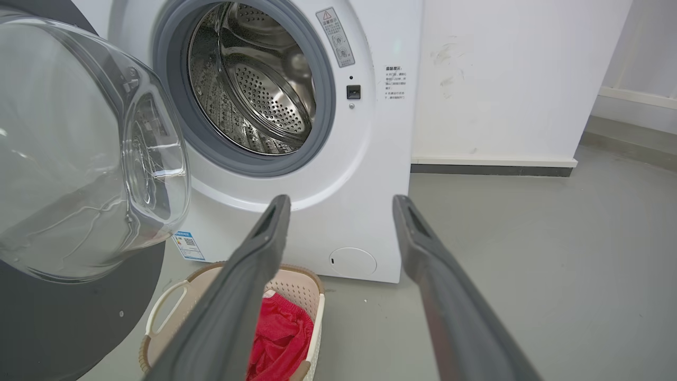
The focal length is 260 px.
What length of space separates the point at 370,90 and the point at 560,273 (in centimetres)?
68.6

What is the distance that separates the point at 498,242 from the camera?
0.756m

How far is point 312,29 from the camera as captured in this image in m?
0.382

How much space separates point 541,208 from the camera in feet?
2.798

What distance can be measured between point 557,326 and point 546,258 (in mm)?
207

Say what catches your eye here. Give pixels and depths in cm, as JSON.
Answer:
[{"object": "machine", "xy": [360, 186], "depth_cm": 49.3}]

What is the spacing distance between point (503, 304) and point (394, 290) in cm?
25.2

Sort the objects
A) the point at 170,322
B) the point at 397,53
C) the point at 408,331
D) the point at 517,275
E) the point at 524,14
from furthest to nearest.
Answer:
the point at 524,14 > the point at 517,275 > the point at 408,331 > the point at 170,322 > the point at 397,53

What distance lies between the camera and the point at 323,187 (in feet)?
1.740

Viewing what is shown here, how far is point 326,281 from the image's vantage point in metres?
0.696

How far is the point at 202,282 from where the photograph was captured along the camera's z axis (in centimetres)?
55.2

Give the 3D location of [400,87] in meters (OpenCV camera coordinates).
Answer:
(0.098, -0.150, 0.383)

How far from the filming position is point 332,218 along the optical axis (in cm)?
55.5

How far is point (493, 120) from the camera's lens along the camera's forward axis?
93.3 cm

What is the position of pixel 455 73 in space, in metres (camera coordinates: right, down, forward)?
(0.414, -0.391, 0.878)

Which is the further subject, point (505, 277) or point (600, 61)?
point (600, 61)

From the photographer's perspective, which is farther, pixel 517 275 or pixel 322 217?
pixel 517 275

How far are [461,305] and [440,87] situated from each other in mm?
991
